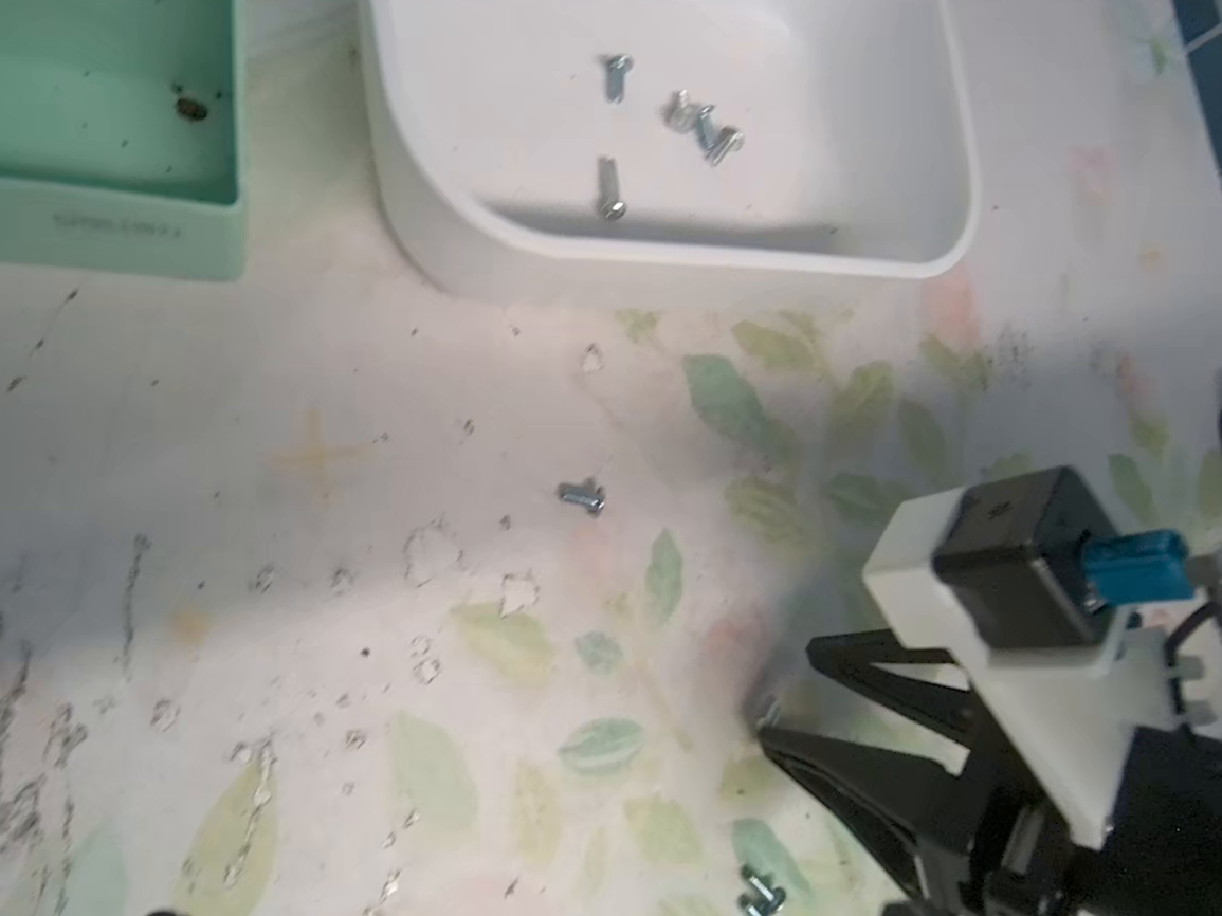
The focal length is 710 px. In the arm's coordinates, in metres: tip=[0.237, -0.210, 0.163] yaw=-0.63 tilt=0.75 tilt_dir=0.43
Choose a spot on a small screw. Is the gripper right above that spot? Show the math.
Small screw: pixel (606, 166)
Going straight down, the gripper lands at: (348, 745)
Offset right in the picture ≈ 0.095 m
Offset up in the picture ≈ 0.215 m
Picture right, in the arm's axes = (cos(yaw), sin(yaw)) = (cos(-0.63), sin(-0.63)) = (0.808, -0.589)
Picture up, in the arm's axes = (-sin(yaw), cos(yaw)) = (0.589, 0.808)
Move = offset right × picture right + offset up × picture up = 0.095 × (0.808, -0.589) + 0.215 × (0.589, 0.808) = (0.203, 0.118) m
Goal = tip + move = (0.237, -0.210) + (0.203, 0.118) = (0.440, -0.092) m
Distance to move = √(0.203² + 0.118²) = 0.235 m
Lined up (within 0.02 m)? 0.235 ≥ 0.02, so no
